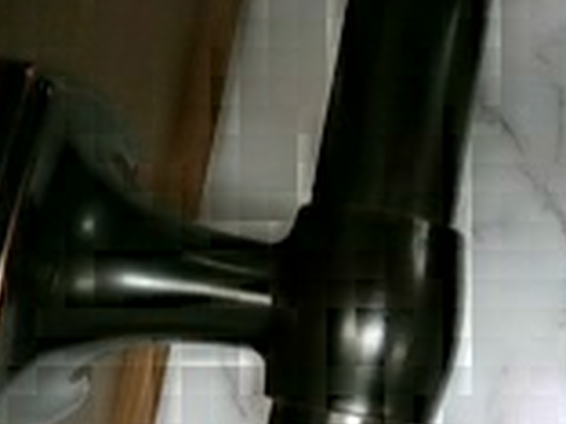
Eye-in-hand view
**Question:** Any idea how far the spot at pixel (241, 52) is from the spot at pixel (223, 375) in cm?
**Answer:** 6.6 centimeters

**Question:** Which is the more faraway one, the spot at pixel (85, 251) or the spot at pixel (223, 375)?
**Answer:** the spot at pixel (223, 375)

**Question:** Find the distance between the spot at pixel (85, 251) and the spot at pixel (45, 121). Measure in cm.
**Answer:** 1.6 centimeters

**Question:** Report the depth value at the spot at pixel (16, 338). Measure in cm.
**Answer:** 13.4 centimeters

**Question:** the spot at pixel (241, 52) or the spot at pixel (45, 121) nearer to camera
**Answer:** the spot at pixel (45, 121)

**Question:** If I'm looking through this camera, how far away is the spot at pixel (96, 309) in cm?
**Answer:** 13.6 centimeters

